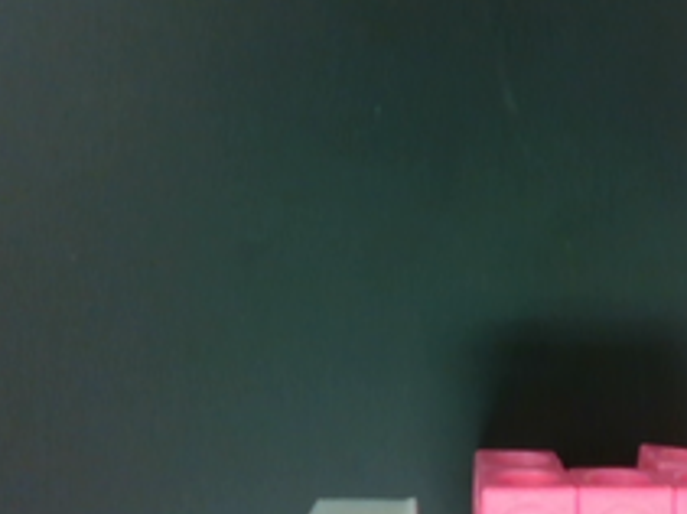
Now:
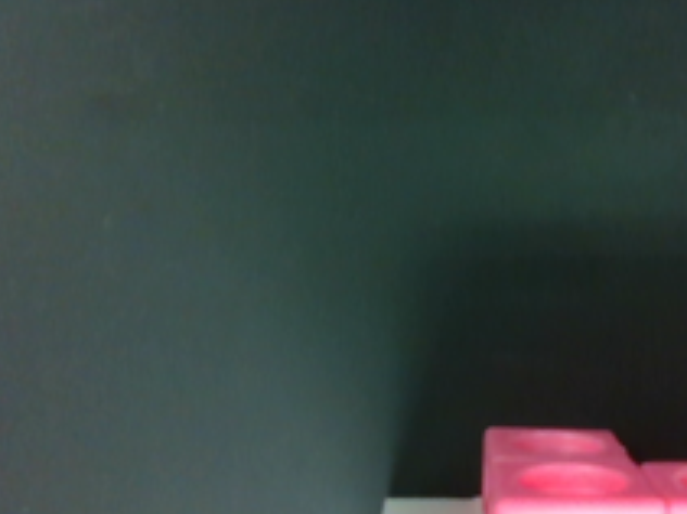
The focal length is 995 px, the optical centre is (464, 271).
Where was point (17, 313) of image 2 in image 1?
[187, 379]
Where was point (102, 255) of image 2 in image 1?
[240, 342]
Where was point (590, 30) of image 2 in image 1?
[541, 202]
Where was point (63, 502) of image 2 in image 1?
[214, 497]
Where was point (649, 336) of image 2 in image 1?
[580, 390]
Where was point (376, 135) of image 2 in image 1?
[409, 266]
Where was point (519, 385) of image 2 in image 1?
[499, 422]
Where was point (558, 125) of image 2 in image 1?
[521, 259]
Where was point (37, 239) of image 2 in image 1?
[200, 332]
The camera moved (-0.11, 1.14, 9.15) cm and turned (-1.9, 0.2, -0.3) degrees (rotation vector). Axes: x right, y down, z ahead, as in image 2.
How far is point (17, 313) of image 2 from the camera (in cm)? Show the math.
Same point in image 1: (187, 379)
Lens distortion: small
Without the rotation = (187, 379) rotated by (1.9, -0.2, 0.3) degrees = (184, 344)
Disparity in x = 184 - 17 = 167 px
Pixels from centre = 184 - 464 = -280 px
Depth = (focal length * move right - pixels from centre * move ahead) / disparity = (995 * (-0.11) - (-280) * 9.15) / 167 = (-109.45 - (-2562)) / 167 = 2452.55 / 167 = 14.7 cm
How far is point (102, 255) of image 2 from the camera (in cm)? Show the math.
Same point in image 1: (240, 342)
Lens distortion: small
Without the rotation = (240, 342) rotated by (1.9, -0.2, 0.3) degrees = (236, 308)
Disparity in x = 236 - 102 = 134 px
Pixels from centre = 236 - 464 = -228 px
Depth = (focal length * move right - pixels from centre * move ahead) / disparity = (995 * (-0.11) - (-228) * 9.15) / 134 = (-109.45 - (-2086.2)) / 134 = 1976.75 / 134 = 14.8 cm
